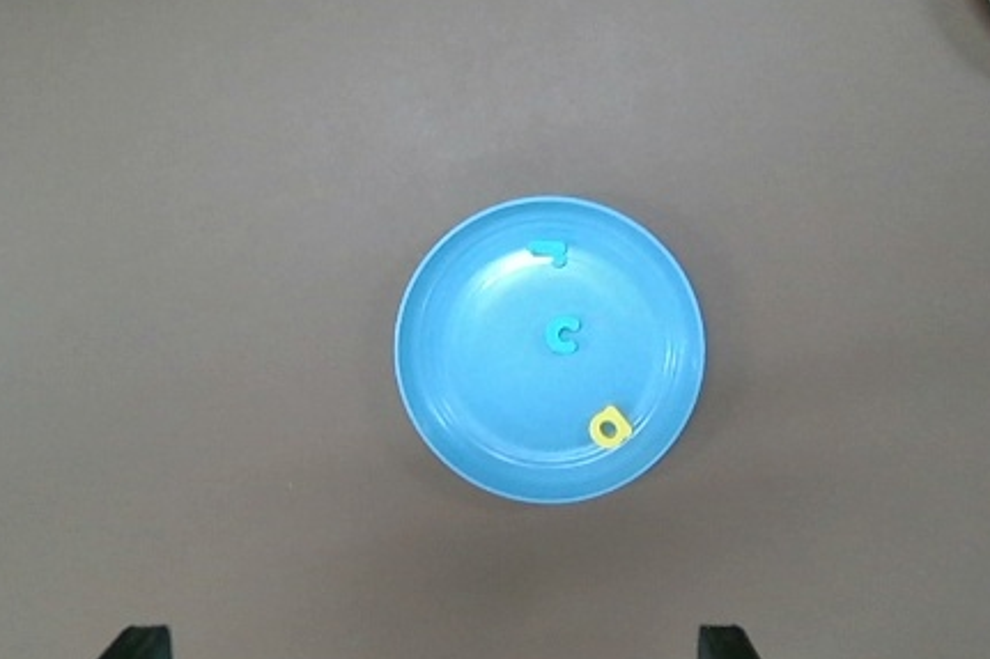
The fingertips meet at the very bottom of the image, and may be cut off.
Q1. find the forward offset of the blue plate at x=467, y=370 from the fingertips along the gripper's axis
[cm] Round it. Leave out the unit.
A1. 42

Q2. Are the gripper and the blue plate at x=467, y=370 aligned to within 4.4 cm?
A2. Yes

